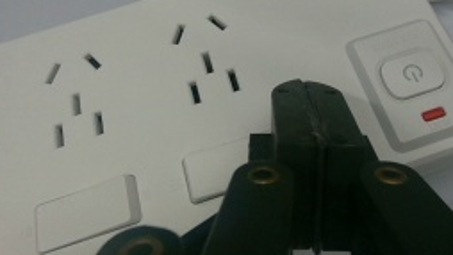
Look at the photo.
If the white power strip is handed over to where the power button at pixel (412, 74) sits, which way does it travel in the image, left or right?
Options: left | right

right

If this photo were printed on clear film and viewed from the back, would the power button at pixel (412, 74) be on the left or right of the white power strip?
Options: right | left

left

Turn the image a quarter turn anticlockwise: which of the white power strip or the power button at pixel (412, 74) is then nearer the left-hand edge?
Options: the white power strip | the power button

the power button

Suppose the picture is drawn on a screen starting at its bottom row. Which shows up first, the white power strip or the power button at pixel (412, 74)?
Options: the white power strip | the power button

the white power strip

